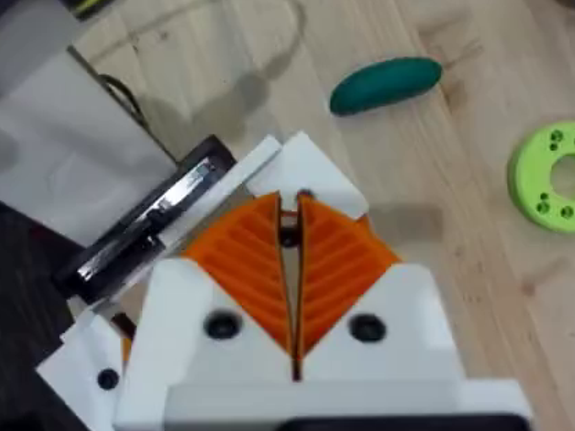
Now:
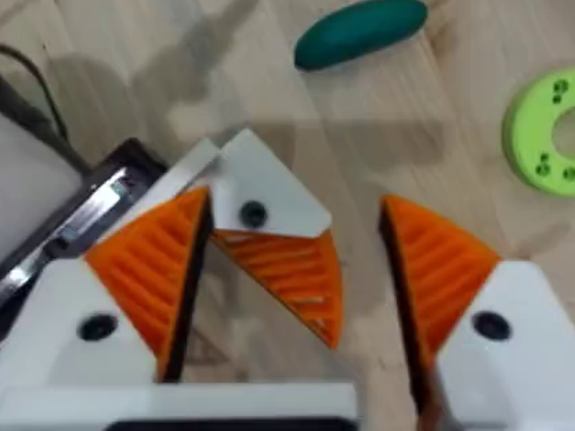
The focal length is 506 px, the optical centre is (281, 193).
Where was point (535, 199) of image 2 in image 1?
[537, 235]
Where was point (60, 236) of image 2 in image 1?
[159, 207]
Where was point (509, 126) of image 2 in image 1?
[513, 168]
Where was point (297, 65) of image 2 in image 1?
[332, 111]
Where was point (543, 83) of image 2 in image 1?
[542, 133]
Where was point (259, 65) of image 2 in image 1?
[299, 109]
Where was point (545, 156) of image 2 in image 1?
[544, 195]
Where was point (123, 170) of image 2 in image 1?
[206, 159]
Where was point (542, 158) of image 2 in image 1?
[542, 196]
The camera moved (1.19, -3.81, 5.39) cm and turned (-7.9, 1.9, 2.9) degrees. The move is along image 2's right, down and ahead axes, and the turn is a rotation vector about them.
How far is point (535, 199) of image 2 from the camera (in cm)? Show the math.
Same point in image 1: (537, 235)
Lens distortion: small
With the camera's turn undone = (537, 235) rotated by (7.9, -1.9, -2.9) degrees = (516, 153)
Disparity in y = 153 − 199 = -46 px
Pixels from centre = 153 − 193 = -40 px
Depth = (focal length × move down − pixels from centre × move ahead) / disparity = (506 × (-3.81) − (-40) × 5.39) / (-46) = (-1927.86 − (-215.6)) / (-46) = -1712.26 / (-46) = 37.2 cm
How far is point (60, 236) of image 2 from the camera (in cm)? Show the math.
Same point in image 1: (159, 207)
Lens distortion: small
With the camera's turn undone = (159, 207) rotated by (7.9, -1.9, -2.9) degrees = (140, 144)
Disparity in y = 144 − 236 = -92 px
Pixels from centre = 144 − 193 = -49 px
Depth = (focal length × move down − pixels from centre × move ahead) / disparity = (506 × (-3.81) − (-49) × 5.39) / (-92) = (-1927.86 − (-264.11)) / (-92) = -1663.75 / (-92) = 18.1 cm
